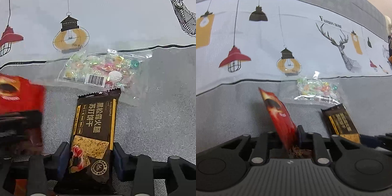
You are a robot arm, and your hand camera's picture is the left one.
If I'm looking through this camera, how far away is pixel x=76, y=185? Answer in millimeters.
118 millimeters
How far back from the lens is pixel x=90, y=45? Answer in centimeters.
29 centimeters
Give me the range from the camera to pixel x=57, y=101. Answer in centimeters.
22 centimeters
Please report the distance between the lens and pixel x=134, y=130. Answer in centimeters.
18 centimeters
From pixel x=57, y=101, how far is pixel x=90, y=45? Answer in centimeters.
13 centimeters
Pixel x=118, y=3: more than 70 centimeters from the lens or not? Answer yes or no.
no
